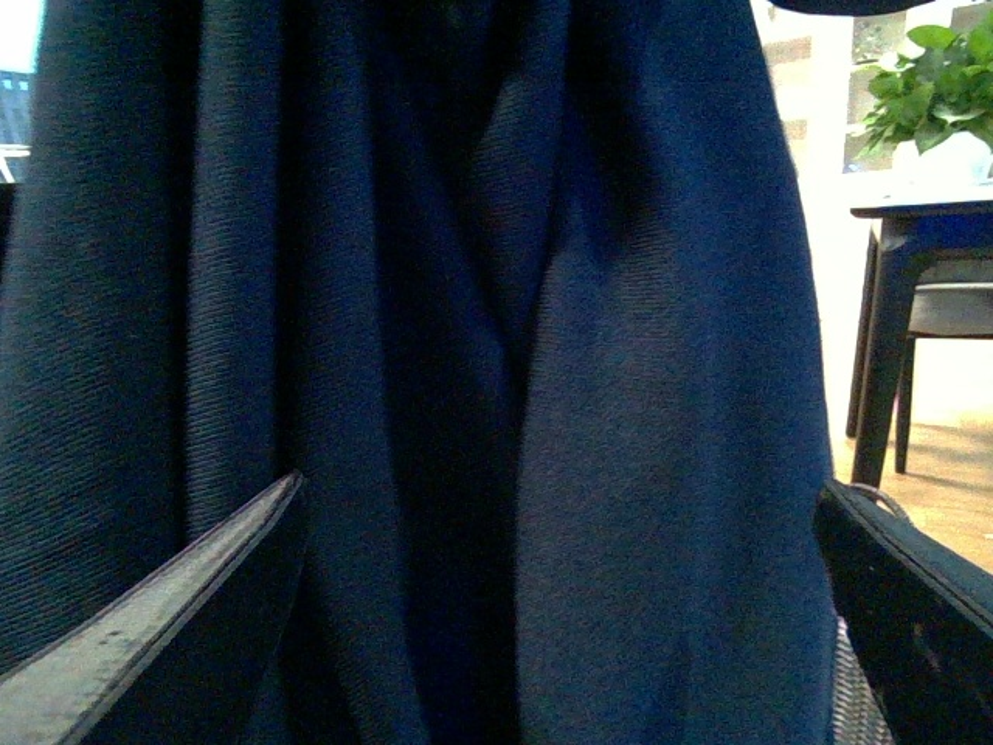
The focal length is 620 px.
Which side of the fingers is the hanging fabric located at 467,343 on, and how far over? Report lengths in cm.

left 1.6

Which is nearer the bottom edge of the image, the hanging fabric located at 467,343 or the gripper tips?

the gripper tips

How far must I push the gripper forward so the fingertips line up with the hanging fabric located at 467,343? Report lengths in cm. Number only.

3.5

